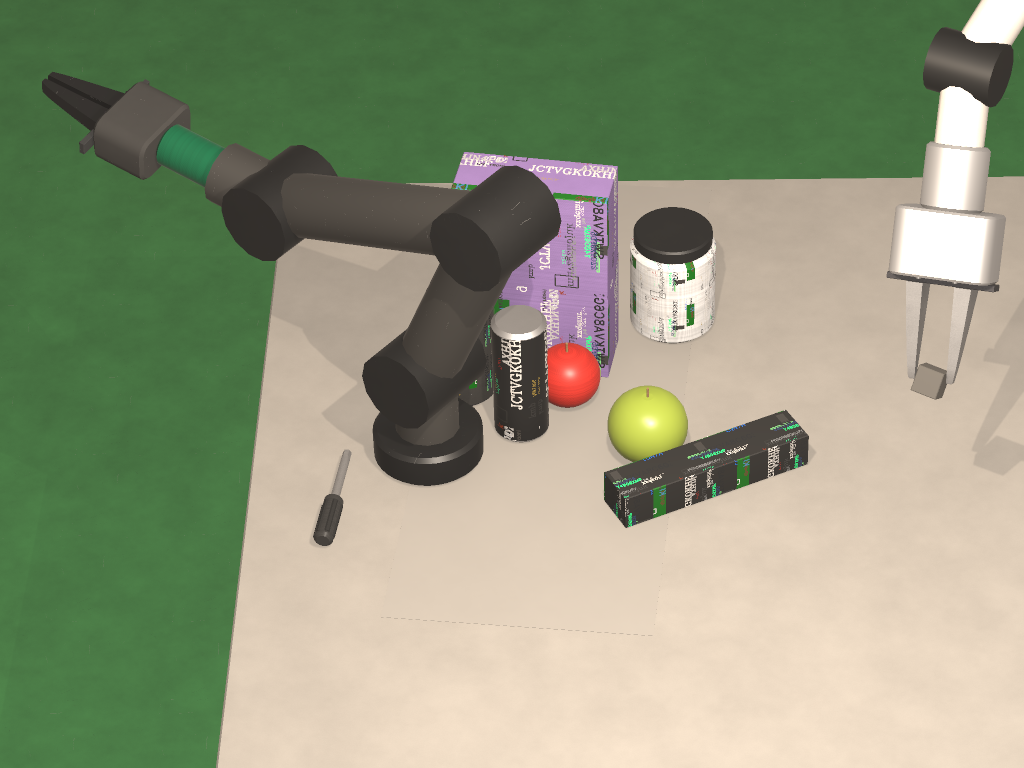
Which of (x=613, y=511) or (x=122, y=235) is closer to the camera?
(x=613, y=511)

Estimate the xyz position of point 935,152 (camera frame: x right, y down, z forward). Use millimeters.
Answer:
(379, -207, 2880)

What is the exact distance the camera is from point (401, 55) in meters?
5.020

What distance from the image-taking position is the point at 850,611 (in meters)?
2.926

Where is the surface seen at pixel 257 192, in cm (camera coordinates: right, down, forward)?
(-24.0, -18.1, 304.5)

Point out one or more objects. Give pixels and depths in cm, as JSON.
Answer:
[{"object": "jar", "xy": [672, 275], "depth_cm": 316.7}, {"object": "box", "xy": [705, 468], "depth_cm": 302.5}]

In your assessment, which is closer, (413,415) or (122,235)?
(413,415)

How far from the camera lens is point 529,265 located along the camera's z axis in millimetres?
3119

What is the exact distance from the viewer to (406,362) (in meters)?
2.991

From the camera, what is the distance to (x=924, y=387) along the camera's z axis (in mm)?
2916

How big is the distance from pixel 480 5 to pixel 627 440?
218.2 cm

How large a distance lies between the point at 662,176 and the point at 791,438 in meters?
1.739

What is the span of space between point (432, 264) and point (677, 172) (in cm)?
147.3

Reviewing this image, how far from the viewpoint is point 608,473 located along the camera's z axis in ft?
9.919

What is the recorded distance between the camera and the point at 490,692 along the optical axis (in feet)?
9.376

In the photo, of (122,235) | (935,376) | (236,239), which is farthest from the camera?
(122,235)

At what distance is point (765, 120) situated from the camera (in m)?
4.860

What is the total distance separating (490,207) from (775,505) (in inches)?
17.13
